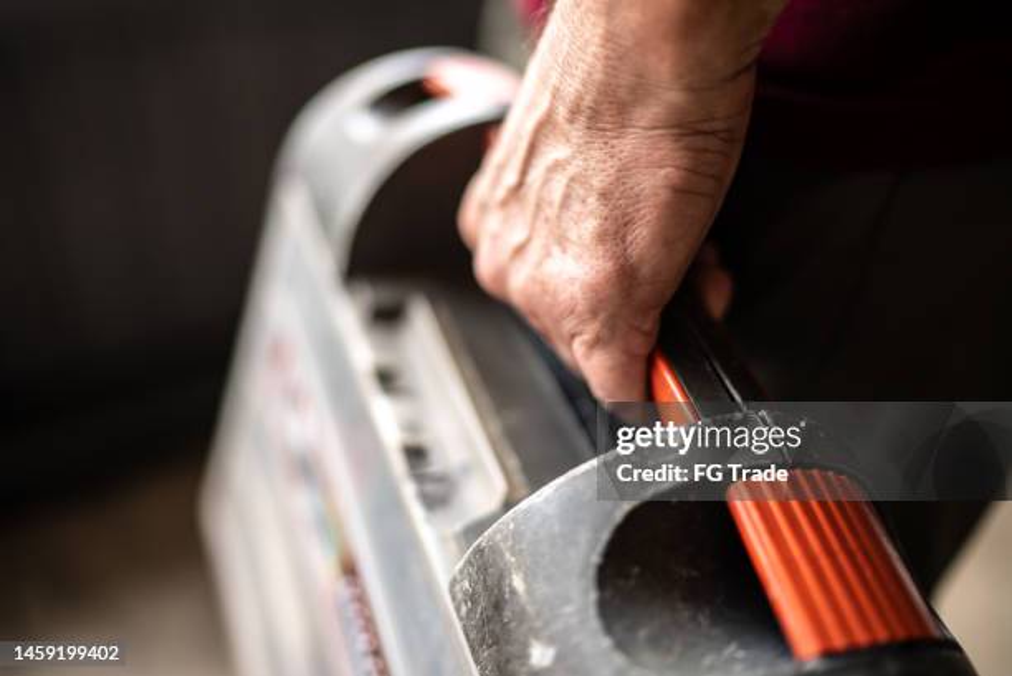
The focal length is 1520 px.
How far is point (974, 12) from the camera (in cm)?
54.5
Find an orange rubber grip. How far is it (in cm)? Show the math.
Pixel: (816, 551)
Edge pixels: (650, 362), (898, 640)
Apparent size = sqrt((898 - 650)^2 + (640 - 362)^2) = 373 px
Actual size ≈ 10.5 cm
Distance from the camera = focal length * actual size / apparent size = 1520 * 10.5 / 373 = 42.8 cm
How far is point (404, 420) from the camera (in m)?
0.608
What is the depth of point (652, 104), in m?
0.478
